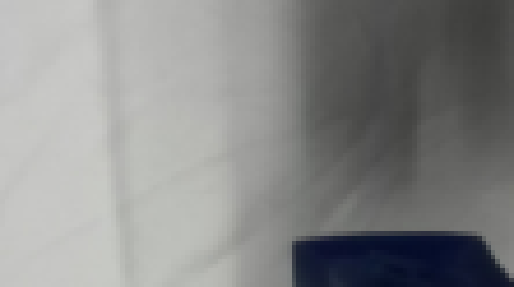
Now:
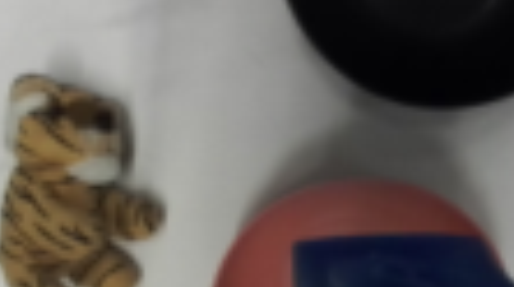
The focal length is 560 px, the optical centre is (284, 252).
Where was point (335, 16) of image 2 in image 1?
out of view
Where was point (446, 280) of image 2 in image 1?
on the gripper
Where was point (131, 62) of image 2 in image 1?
out of view
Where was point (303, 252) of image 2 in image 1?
on the gripper
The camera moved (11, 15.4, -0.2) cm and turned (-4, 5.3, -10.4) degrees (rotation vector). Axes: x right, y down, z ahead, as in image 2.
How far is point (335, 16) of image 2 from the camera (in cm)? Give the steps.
Same point in image 1: out of view, so can't triangulate
Depth by eye ≈ 31.6 cm
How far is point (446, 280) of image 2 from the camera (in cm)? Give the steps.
Same point in image 1: it moves with the camera, so can't triangulate
Depth by eye ≈ 13.4 cm
